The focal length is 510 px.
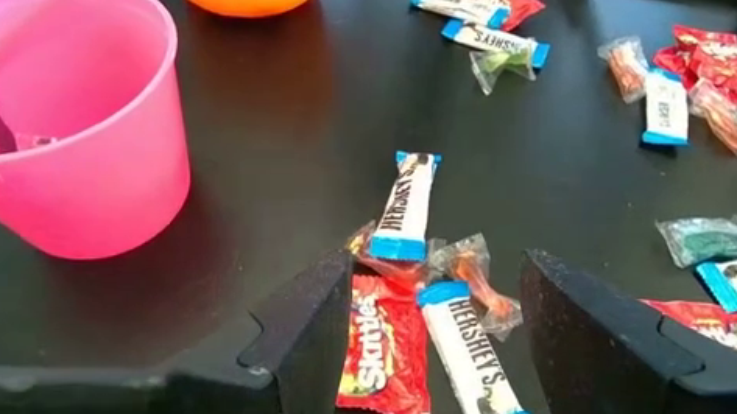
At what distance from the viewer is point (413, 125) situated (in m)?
0.398

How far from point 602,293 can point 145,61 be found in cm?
31.3

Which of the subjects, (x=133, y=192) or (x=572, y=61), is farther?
(x=572, y=61)

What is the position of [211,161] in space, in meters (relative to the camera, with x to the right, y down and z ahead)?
(-0.114, -0.034, 0.366)

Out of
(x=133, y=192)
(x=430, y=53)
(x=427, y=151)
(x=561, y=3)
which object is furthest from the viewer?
(x=561, y=3)

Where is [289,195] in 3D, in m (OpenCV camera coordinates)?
(-0.055, -0.008, 0.352)

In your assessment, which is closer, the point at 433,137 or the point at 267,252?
the point at 267,252

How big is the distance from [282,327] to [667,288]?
0.332m

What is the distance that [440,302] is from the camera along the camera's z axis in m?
0.305

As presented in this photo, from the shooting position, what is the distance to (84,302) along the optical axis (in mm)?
299

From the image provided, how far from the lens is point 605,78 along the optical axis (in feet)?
1.459

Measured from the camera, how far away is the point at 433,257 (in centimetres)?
32.1

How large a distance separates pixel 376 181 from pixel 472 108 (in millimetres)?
113

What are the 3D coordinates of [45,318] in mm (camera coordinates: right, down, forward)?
(-186, 64, 292)

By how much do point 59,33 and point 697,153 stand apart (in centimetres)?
47.2

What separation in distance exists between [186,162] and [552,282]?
29.5 centimetres

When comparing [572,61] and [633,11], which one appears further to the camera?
[633,11]

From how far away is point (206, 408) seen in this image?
1.65 inches

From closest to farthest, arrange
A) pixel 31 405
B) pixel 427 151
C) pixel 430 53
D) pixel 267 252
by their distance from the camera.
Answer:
pixel 31 405, pixel 267 252, pixel 427 151, pixel 430 53

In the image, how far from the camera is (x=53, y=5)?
0.300 metres

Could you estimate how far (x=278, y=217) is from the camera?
1.119 ft

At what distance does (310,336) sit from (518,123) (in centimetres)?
36.8

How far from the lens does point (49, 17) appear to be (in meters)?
0.304
